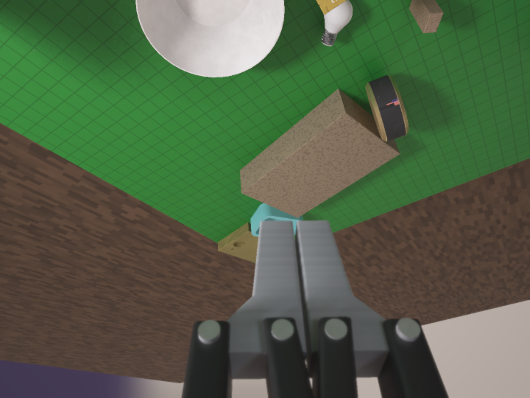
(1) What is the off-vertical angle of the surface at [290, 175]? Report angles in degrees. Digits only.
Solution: 90
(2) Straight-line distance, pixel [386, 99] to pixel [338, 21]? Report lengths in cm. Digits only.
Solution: 11.7
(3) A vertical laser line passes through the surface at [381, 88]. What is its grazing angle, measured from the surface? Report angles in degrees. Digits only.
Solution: 5
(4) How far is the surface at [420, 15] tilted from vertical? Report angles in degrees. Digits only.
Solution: 0
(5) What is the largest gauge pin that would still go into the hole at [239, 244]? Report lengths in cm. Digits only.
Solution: 2.7
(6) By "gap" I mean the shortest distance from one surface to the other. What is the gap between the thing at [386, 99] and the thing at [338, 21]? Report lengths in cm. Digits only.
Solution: 7.7
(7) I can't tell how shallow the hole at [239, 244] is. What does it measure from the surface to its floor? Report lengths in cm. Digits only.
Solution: 0.7
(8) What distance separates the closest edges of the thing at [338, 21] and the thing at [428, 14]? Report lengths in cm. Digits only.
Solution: 7.3
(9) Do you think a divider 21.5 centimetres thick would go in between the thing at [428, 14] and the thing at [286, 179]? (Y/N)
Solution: N
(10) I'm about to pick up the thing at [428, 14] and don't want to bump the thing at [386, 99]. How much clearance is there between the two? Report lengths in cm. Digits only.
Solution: 7.2
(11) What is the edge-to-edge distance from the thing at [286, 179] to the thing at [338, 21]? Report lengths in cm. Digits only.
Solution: 8.4
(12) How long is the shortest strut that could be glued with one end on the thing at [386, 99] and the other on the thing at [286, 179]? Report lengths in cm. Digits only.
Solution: 0.4
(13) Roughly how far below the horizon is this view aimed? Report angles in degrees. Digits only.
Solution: 35
